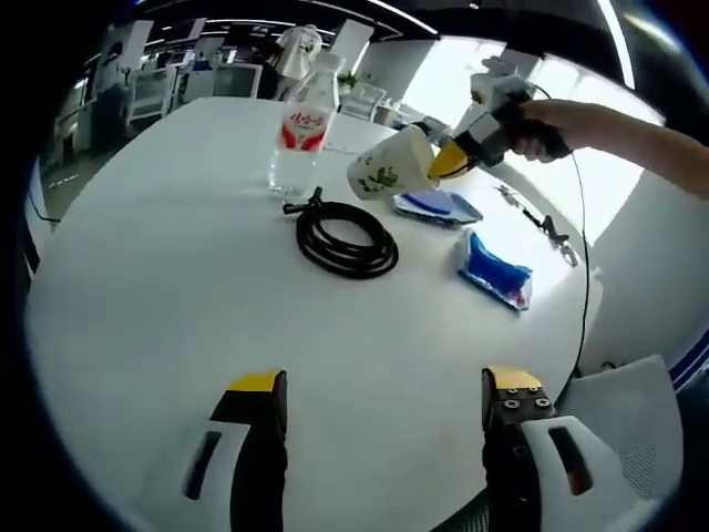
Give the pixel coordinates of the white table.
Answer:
(166, 288)

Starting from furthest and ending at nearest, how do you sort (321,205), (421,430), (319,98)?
(321,205) > (319,98) > (421,430)

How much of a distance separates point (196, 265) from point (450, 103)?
154.17 inches

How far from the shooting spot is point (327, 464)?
10.0cm

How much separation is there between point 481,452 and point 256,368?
0.595 ft

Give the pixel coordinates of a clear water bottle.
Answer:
[301, 139]

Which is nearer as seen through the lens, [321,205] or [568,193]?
[321,205]

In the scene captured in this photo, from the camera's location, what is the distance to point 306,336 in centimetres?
15.6

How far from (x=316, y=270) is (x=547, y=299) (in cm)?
45.1

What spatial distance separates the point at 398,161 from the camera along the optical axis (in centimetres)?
20.7

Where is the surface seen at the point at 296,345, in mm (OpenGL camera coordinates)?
(-55, -49, -148)

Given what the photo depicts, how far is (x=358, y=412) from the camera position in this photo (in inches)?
5.20

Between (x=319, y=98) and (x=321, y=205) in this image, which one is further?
(x=321, y=205)

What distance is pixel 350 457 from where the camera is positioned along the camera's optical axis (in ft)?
0.357

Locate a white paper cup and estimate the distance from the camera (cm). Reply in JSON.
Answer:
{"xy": [390, 164], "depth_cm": 21.1}

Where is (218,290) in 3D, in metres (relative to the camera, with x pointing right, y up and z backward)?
(-0.119, -0.013, -0.146)

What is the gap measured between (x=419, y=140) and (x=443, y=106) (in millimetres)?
3781

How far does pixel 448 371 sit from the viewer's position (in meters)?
0.182

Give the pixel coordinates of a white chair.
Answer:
(632,416)

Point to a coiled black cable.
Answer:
(343, 238)

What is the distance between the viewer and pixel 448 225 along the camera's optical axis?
39.4 cm

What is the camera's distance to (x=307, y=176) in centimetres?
25.1
